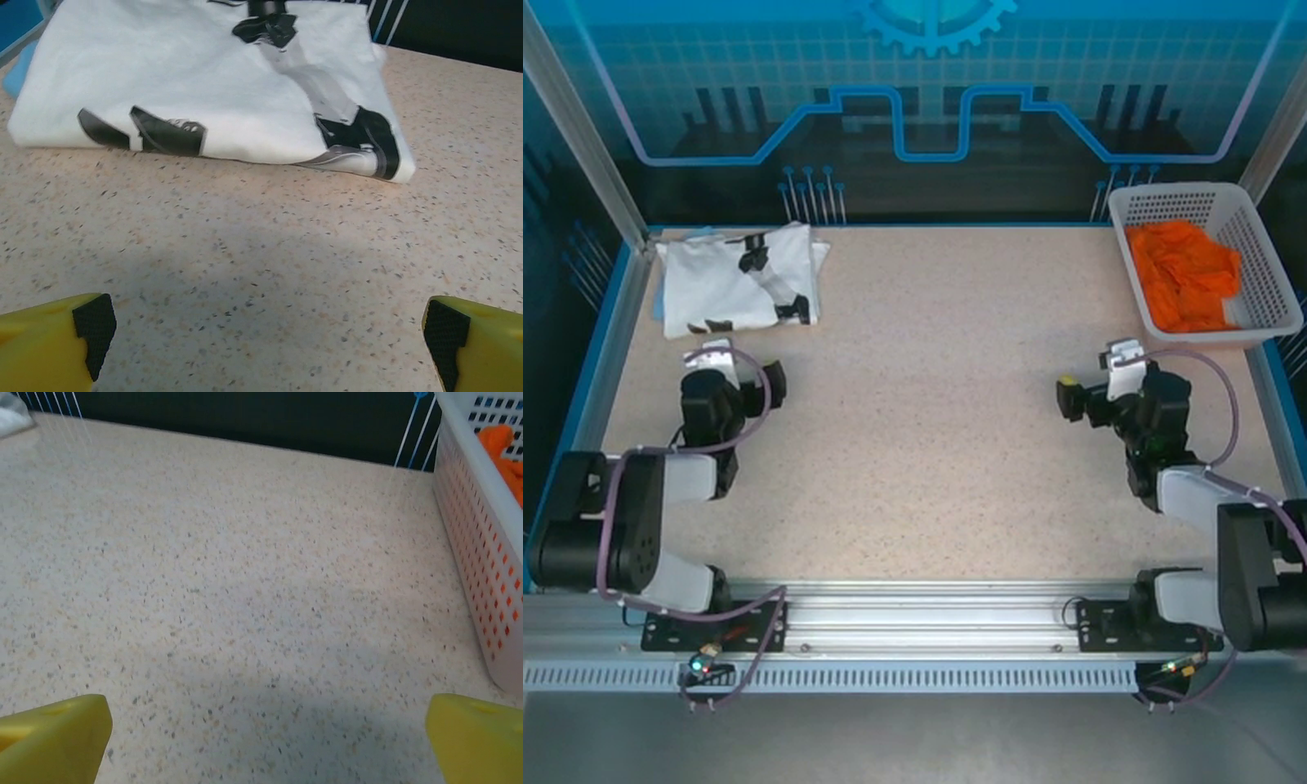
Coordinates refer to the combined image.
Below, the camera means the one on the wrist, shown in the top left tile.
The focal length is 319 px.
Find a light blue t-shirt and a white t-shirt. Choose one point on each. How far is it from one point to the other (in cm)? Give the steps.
Light blue t-shirt: pixel (18, 75), depth: about 22.6 cm
White t-shirt: pixel (212, 90), depth: about 22.0 cm
Offset across the image: about 14.1 cm
Depth offset = 22.6 - 22.0 = 0.6 cm
Distance = sqrt(offset across the image^2 + depth offset^2) = sqrt(14.1^2 + 0.6^2) = 14.1 cm
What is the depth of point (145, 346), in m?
0.151
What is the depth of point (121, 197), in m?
0.203
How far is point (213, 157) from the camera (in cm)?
23.5
